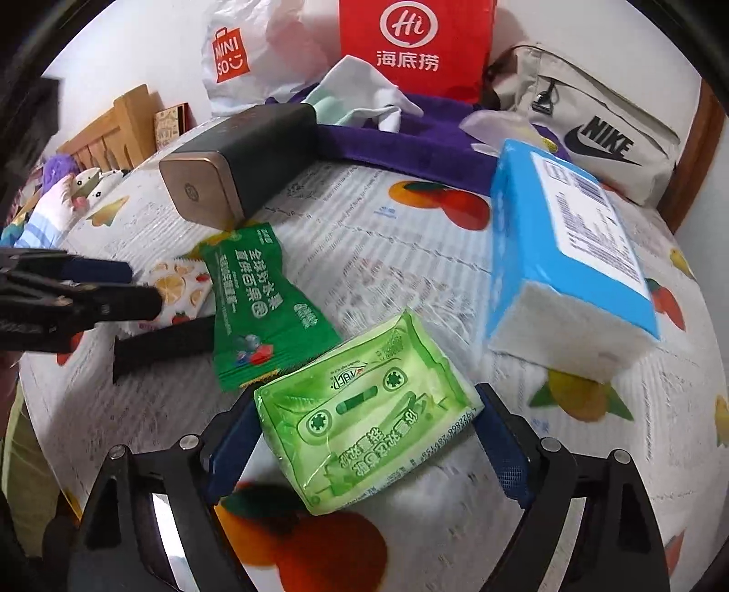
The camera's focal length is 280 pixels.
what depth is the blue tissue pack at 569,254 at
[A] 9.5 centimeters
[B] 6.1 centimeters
[A]
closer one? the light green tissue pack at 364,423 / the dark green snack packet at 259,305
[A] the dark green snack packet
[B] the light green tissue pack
[B]
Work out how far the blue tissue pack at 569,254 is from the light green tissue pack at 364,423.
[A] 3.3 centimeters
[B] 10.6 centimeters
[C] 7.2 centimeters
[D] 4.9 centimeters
[B]
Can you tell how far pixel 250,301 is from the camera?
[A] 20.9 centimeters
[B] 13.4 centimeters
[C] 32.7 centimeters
[B]
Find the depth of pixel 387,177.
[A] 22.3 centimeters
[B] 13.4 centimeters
[A]
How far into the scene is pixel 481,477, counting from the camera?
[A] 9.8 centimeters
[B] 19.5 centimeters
[A]
